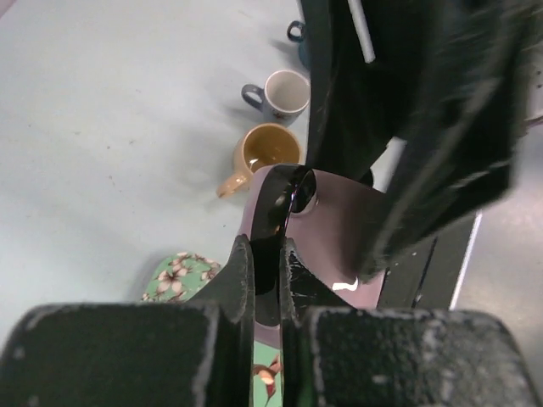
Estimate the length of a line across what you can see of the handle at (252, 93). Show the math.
True size ≈ 3.3 cm
Edges: (250, 105), (254, 84)
Size in pixels = sqrt((254 - 250)^2 + (105 - 84)^2) = 21 px
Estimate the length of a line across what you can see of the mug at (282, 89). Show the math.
True size ≈ 7.7 cm
Edges: (261, 111), (299, 73)
Size in pixels = sqrt((299 - 261)^2 + (111 - 73)^2) = 54 px
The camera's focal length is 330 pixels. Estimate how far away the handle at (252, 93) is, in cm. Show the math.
Depth = focal length * true size / size in pixels = 330 * 3.3 / 21 = 51.9 cm
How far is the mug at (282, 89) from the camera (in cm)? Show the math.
Depth = focal length * true size / size in pixels = 330 * 7.7 / 54 = 47.1 cm
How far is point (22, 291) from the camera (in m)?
0.434
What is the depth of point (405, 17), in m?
0.127
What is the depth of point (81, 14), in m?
0.530
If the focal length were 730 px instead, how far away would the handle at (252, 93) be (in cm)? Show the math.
Depth = focal length * true size / size in pixels = 730 * 3.3 / 21 = 114.7 cm
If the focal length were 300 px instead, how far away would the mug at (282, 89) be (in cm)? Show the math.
Depth = focal length * true size / size in pixels = 300 * 7.7 / 54 = 42.8 cm
